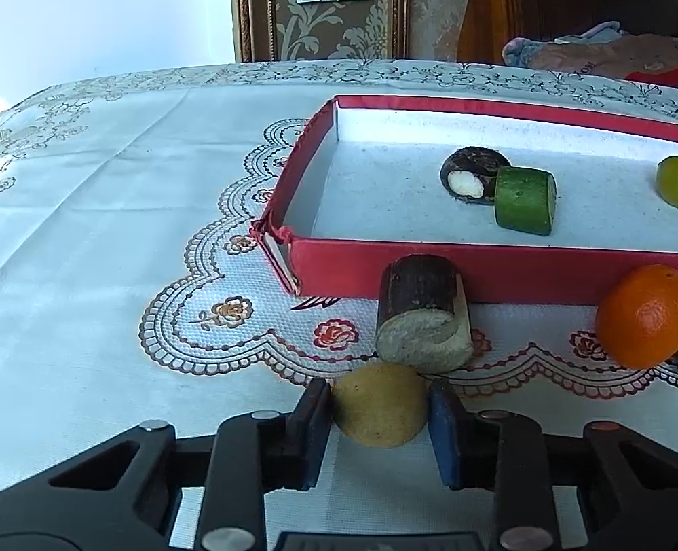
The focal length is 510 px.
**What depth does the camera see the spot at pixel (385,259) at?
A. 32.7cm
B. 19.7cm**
B

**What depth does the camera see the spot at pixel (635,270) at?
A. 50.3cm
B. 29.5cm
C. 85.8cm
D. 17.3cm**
D

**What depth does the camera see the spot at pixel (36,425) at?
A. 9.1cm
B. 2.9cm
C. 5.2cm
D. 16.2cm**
D

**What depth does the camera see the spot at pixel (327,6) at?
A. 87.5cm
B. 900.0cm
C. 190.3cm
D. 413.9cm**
A

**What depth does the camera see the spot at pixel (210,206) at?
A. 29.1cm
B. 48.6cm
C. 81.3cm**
A

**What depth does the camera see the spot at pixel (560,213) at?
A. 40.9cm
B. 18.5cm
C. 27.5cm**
C

